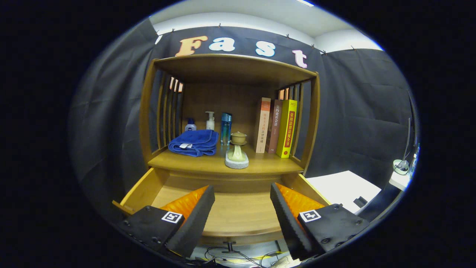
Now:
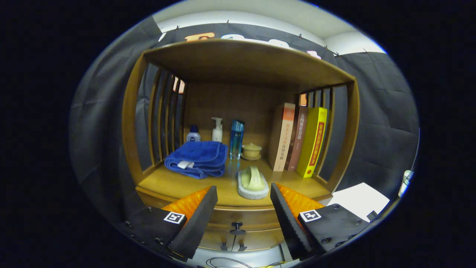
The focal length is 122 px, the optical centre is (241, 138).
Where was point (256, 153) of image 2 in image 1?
[242, 139]
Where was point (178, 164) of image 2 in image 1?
[180, 146]
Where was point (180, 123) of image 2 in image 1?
[180, 116]
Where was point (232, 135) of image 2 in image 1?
[222, 125]
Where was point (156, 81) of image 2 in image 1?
[162, 83]
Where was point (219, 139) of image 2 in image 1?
[212, 128]
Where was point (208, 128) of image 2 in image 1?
[202, 120]
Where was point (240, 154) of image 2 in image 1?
[229, 141]
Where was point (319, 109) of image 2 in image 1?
[290, 101]
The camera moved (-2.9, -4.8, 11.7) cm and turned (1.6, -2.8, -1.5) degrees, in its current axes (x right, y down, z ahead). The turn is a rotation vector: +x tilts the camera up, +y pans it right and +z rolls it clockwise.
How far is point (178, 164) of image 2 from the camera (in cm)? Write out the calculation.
Same point in image 1: (180, 146)
Lens distortion: too large to triangulate
Depth by eye: about 30.8 cm
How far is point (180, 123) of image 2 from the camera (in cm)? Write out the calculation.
Same point in image 1: (180, 116)
Lens distortion: too large to triangulate
Depth by eye: about 51.1 cm
